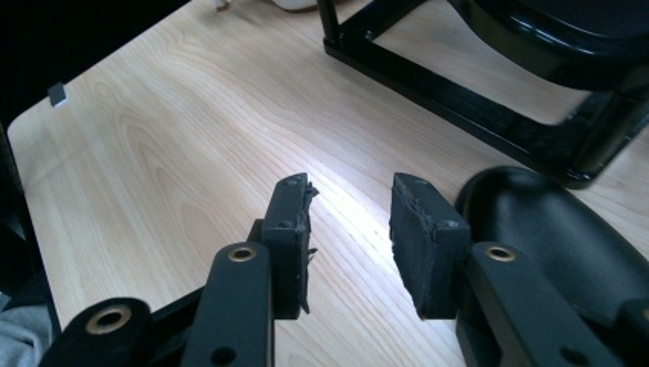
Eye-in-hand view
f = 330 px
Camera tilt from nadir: 34 deg
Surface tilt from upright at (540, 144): 87 deg
